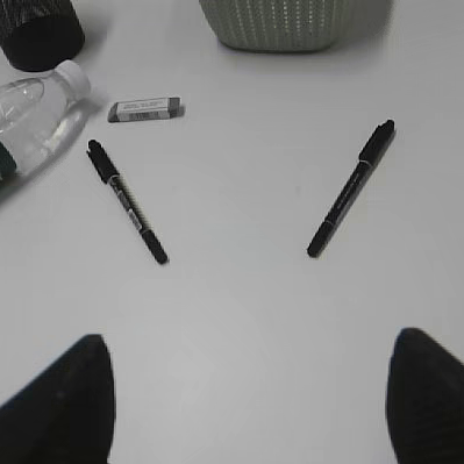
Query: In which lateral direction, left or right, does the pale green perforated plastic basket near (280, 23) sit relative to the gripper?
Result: right
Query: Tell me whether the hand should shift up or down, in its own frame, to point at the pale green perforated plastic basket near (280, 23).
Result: up
